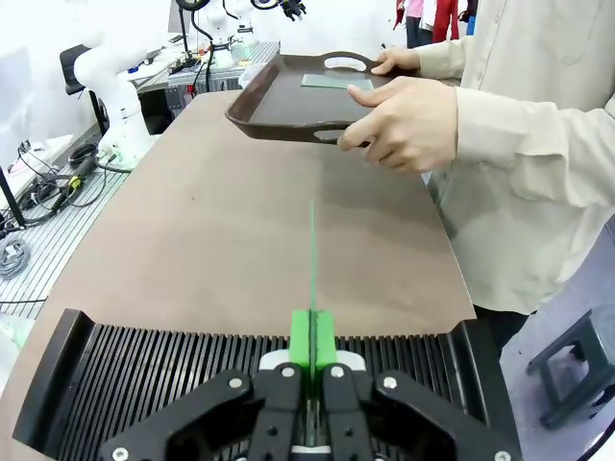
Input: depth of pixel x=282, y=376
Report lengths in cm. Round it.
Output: 11 centimeters
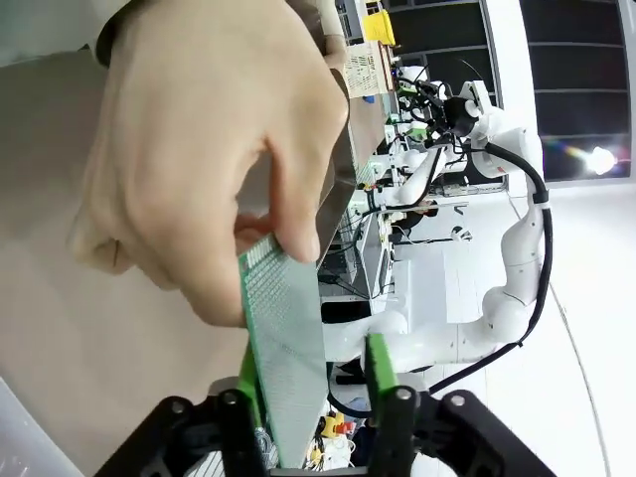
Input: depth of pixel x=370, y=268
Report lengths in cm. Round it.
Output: 215 centimeters
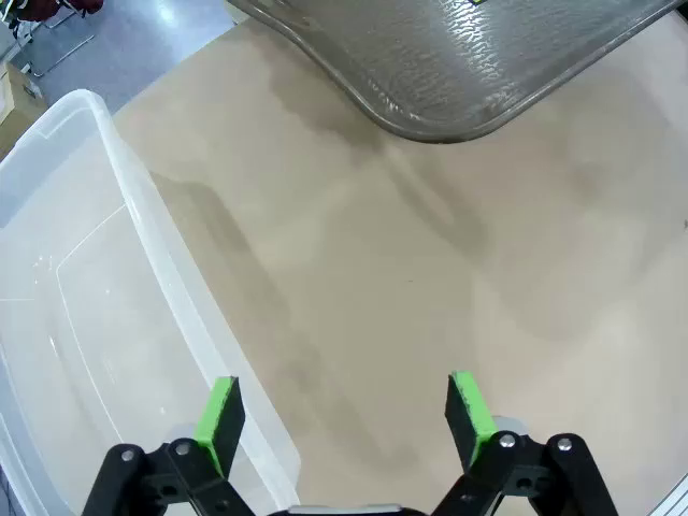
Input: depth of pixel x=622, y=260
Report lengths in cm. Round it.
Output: 24 centimeters
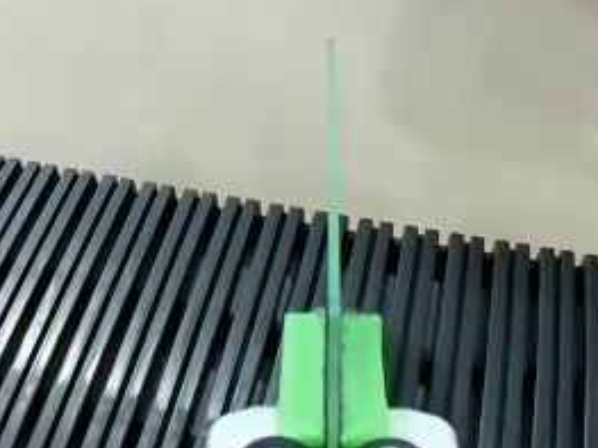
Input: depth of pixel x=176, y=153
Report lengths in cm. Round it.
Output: 33 centimeters
